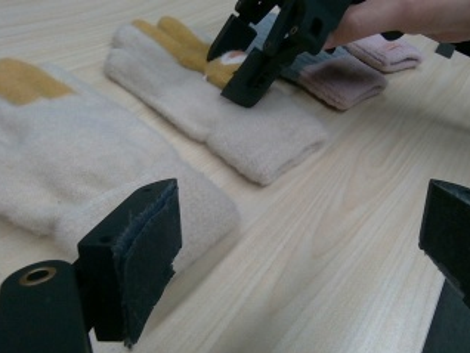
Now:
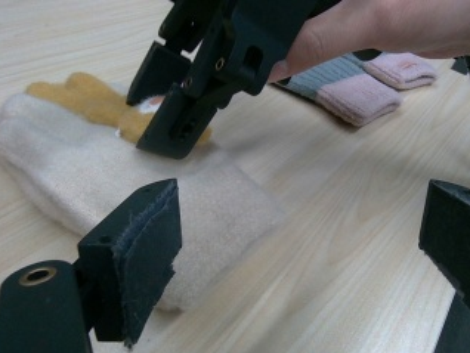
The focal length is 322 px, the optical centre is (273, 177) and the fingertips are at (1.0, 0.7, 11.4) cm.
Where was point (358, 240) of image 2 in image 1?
[344, 230]
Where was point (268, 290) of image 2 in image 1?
[249, 286]
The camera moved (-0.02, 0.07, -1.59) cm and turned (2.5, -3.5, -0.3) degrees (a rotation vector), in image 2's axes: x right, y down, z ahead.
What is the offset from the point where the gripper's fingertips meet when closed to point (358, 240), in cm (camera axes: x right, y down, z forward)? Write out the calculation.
Match in image 1: (344, 230)
Lens distortion: small
Corrected for the turn = (344, 230) rotated by (-2.5, 3.5, 0.3) degrees = (365, 246)
Parallax in x = 365 - 358 = 7 px, too small to triangulate
Estimated depth ≈ 20.5 cm
Right of the camera = (x - centre x) * depth / focal length = (358 - 273) * 20.5 / 322 = 5.4 cm
Down from the camera = (y - centre y) * depth / focal length = (240 - 177) * 20.5 / 322 = 4.0 cm
Offset = (right, down, depth) - fingertips = (5.4, 4.0, 20.5) - (1.0, 0.7, 11.4) = (4.4, 3.3, 9.1) cm
If I closed now, would that point be between the fingertips? no
